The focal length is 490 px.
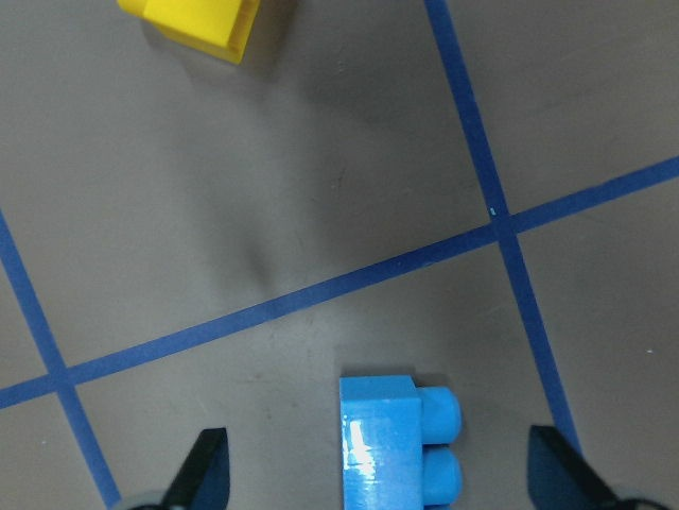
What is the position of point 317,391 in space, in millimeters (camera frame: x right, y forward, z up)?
(-12, 250, -68)

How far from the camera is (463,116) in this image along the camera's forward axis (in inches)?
9.22

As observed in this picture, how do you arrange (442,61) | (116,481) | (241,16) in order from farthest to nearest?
(116,481)
(442,61)
(241,16)

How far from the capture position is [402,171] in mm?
237

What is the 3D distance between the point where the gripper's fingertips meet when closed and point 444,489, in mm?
92

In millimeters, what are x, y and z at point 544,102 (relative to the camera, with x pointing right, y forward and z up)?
(96, 234, 74)

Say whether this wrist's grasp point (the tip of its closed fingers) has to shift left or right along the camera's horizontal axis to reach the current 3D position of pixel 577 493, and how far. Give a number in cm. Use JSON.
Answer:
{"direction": "right", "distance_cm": 4.2}

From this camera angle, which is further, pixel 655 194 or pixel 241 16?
pixel 655 194

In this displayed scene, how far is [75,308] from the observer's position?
240 millimetres

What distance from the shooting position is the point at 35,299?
239 mm

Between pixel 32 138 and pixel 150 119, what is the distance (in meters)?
0.055

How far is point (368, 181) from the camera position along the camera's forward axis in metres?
0.237

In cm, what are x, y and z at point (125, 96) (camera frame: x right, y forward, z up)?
(-10.0, 22.8, 7.4)

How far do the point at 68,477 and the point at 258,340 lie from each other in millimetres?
121

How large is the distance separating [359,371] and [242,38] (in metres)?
0.165

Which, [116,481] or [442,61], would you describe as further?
[116,481]

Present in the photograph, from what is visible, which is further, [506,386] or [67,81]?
[506,386]

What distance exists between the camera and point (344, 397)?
0.226 metres

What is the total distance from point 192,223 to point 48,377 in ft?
0.349

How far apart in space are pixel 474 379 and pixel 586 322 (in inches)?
2.49

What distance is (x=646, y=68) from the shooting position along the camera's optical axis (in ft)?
0.767

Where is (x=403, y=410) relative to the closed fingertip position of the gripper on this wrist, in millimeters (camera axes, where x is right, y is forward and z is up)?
(15, 60, -11)

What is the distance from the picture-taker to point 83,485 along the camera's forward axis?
252 millimetres

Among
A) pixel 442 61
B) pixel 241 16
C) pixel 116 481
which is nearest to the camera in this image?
pixel 241 16

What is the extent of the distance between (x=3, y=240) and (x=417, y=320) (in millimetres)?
204

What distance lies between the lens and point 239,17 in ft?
0.667

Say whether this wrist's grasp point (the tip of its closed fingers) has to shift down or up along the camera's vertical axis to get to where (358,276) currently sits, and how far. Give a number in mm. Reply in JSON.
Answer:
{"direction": "up", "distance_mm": 48}
